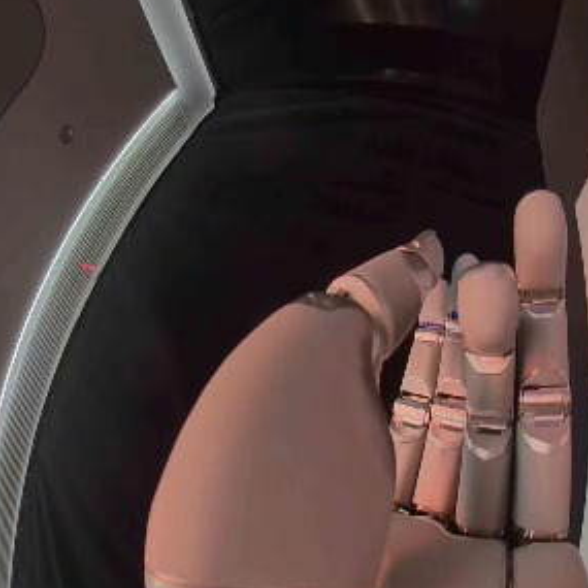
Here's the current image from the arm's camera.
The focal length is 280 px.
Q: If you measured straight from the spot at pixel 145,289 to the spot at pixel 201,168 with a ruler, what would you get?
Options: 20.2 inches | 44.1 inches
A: 20.2 inches
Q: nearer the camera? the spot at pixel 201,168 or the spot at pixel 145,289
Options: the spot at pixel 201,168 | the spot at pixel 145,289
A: the spot at pixel 145,289
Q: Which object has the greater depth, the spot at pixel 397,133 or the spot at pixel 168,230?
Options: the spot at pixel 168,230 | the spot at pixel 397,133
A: the spot at pixel 168,230
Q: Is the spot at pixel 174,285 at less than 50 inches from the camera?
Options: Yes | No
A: Yes
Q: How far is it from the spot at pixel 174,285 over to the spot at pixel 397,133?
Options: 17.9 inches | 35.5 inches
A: 35.5 inches
